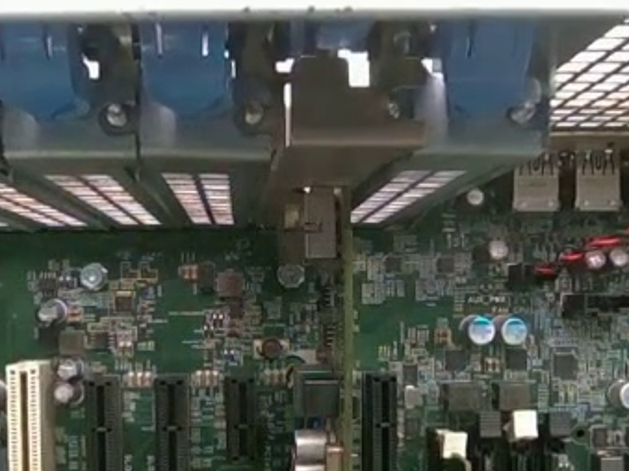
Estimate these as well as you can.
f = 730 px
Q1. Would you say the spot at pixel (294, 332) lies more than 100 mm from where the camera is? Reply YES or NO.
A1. YES.

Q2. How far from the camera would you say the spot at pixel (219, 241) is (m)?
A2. ~0.218 m.

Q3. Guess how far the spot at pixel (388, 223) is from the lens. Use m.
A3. ~0.213 m.

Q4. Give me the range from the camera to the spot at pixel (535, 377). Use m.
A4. ~0.223 m.

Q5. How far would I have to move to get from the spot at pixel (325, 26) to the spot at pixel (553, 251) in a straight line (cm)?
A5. ~14.4 cm.

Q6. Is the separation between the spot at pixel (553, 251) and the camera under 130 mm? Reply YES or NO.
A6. NO.

